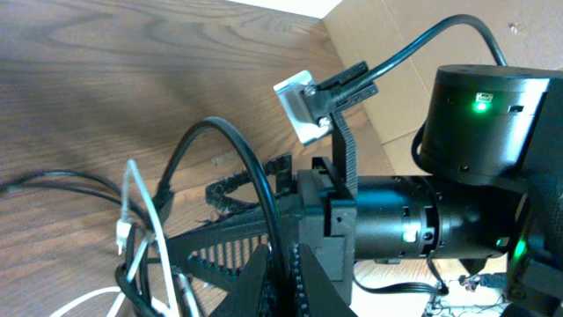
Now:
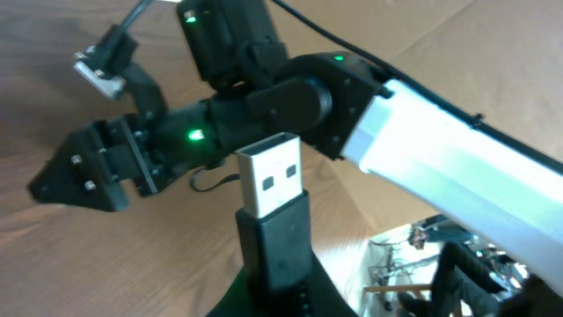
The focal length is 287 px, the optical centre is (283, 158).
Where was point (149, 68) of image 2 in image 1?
[255, 75]
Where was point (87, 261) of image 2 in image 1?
hidden
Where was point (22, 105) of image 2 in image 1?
[156, 103]
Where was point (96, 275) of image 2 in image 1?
hidden
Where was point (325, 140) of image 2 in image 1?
moved
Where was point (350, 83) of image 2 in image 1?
moved
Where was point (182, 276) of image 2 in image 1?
hidden
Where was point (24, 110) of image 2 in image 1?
[157, 108]
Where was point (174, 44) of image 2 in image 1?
[277, 53]
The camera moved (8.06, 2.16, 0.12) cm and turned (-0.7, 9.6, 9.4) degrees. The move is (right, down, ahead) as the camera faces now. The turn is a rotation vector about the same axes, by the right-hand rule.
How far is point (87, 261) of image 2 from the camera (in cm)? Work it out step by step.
Same point in image 1: hidden, so can't triangulate
Estimated depth ~ 33.3 cm
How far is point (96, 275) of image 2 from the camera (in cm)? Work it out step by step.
Same point in image 1: hidden, so can't triangulate
Estimated depth ~ 33.4 cm
